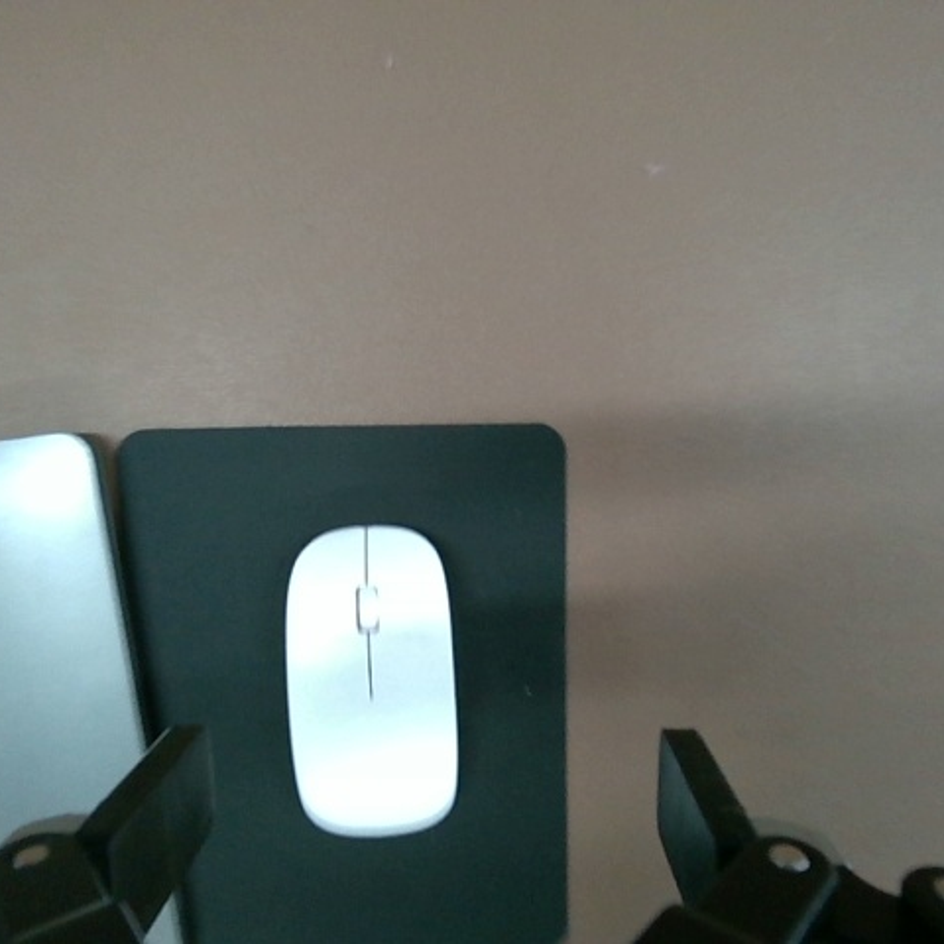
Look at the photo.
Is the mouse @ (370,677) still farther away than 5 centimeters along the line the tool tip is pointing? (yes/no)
Yes.
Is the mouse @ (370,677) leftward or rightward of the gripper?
Left.
